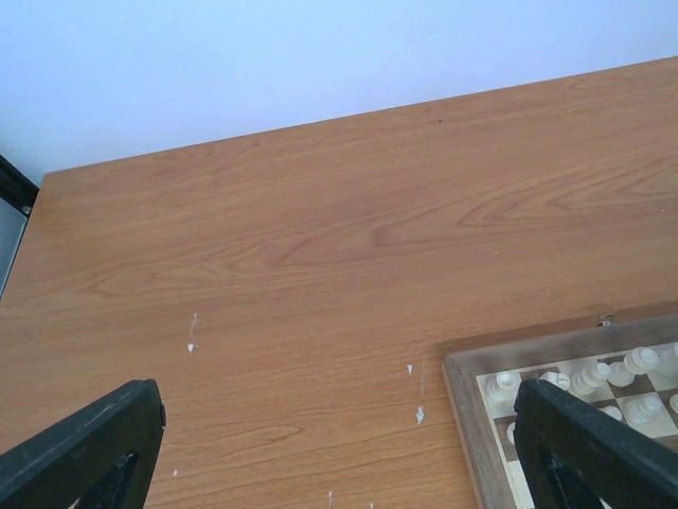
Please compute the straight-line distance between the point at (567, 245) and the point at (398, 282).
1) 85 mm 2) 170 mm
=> 2) 170 mm
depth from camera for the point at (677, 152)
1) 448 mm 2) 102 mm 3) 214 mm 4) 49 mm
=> 1) 448 mm
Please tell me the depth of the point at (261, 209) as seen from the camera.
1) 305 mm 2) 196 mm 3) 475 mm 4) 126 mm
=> 3) 475 mm
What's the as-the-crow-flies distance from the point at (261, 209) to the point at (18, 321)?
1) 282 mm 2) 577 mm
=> 1) 282 mm
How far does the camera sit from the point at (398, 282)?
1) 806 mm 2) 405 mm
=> 2) 405 mm
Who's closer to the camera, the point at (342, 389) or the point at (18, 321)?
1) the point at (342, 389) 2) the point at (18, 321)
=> 1) the point at (342, 389)
